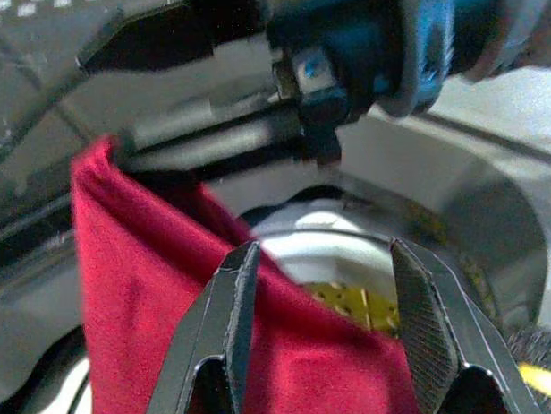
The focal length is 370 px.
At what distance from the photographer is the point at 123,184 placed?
11.2 cm

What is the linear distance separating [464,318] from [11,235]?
0.313 metres

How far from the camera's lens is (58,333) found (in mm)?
318

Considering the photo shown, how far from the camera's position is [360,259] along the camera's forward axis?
1.309ft

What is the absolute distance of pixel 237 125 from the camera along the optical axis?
0.112 meters

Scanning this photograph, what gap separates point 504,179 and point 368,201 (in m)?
0.152

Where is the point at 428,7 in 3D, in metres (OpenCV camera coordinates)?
(0.037, -0.048, 0.087)

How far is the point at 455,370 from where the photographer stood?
64 mm

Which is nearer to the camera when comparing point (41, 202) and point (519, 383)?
point (519, 383)

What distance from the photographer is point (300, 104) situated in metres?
0.107

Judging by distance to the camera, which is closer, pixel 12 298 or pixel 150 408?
pixel 150 408

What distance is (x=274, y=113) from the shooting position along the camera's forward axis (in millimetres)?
111

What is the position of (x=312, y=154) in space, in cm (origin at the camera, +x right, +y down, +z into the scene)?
(1.2, -1.7, 11.9)

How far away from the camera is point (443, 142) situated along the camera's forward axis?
10.40 inches

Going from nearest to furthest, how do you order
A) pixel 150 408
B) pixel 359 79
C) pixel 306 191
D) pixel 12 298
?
pixel 150 408
pixel 359 79
pixel 12 298
pixel 306 191

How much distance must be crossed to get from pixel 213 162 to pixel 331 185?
295 millimetres

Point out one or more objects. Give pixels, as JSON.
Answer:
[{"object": "red cloth", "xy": [166, 332]}]

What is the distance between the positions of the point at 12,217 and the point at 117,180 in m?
0.222
